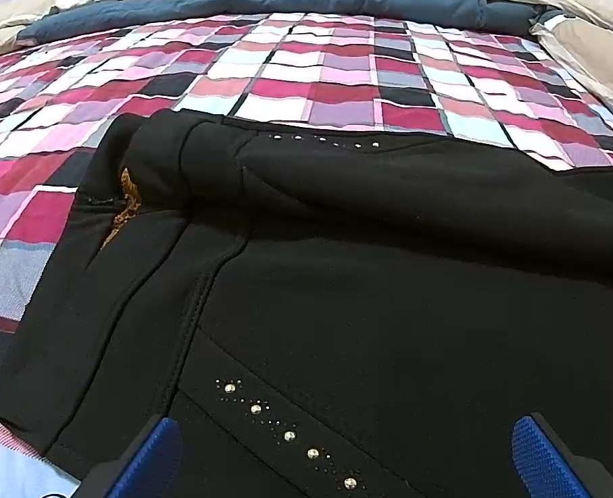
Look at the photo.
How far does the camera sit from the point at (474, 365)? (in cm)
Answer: The depth is 17 centimeters.
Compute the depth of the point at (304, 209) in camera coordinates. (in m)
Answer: It's 0.23 meters away.
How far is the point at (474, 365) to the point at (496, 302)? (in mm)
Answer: About 43 millimeters.
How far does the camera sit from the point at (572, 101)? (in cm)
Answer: Maybe 51 centimeters.
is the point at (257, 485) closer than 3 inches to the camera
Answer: no
